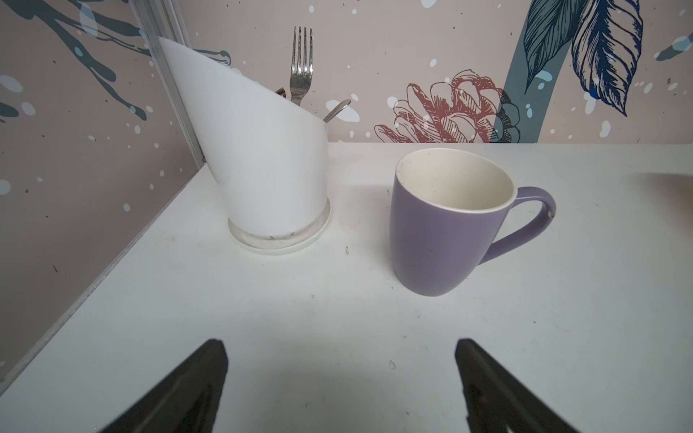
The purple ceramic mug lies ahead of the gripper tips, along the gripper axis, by 129 mm.
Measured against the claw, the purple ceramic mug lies right.
